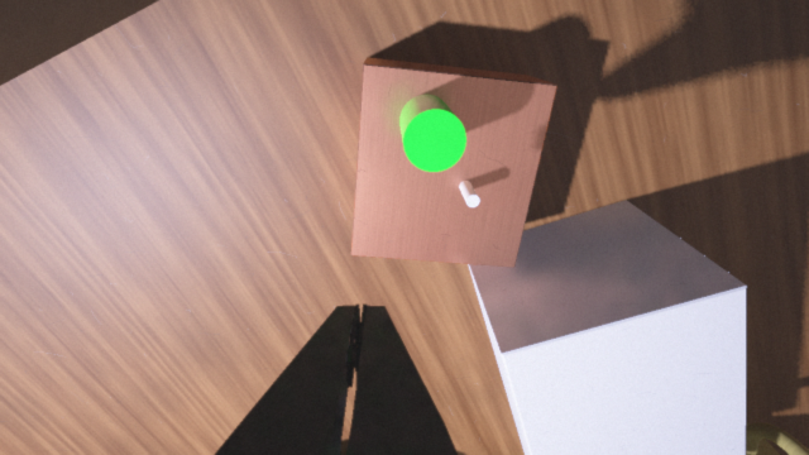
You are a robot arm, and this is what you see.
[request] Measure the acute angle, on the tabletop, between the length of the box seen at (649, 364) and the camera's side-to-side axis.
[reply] about 72 deg
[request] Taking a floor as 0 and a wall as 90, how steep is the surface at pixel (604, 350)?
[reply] about 0 deg
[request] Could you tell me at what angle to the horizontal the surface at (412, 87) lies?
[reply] about 0 deg
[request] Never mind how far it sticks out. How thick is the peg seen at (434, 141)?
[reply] about 22 mm
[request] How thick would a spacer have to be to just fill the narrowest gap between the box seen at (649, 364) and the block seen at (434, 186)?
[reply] about 5 mm
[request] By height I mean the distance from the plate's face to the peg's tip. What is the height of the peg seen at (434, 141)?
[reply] about 38 mm
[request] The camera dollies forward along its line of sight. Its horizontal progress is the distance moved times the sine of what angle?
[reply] about 24 deg
